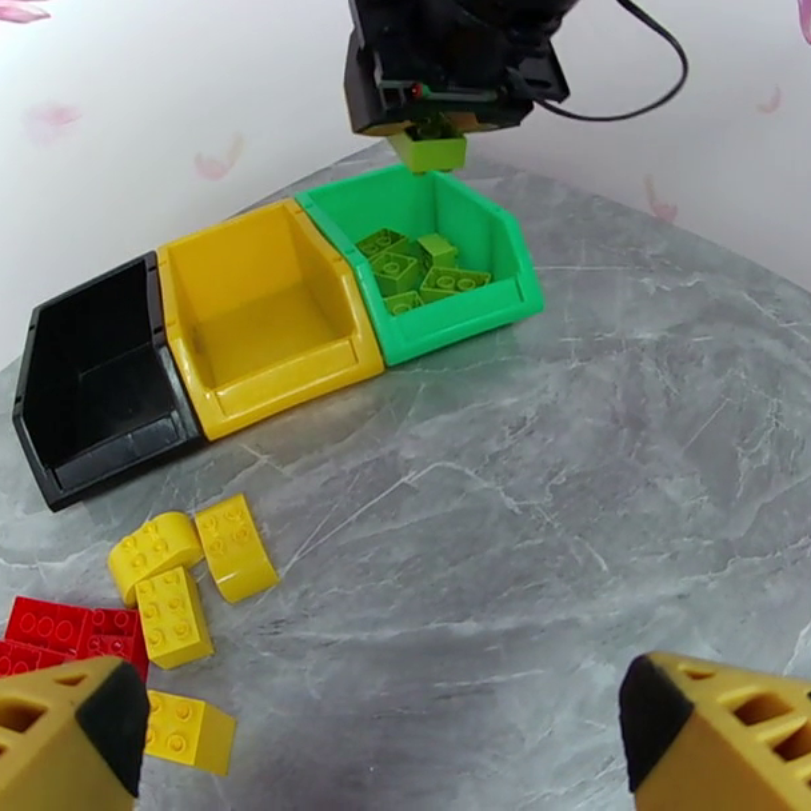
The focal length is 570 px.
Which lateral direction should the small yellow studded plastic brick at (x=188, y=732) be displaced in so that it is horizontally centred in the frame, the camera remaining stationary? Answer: right
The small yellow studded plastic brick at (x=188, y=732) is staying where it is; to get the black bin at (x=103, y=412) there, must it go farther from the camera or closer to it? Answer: closer
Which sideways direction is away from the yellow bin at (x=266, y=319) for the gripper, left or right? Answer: right
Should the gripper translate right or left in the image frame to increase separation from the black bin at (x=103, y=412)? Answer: right
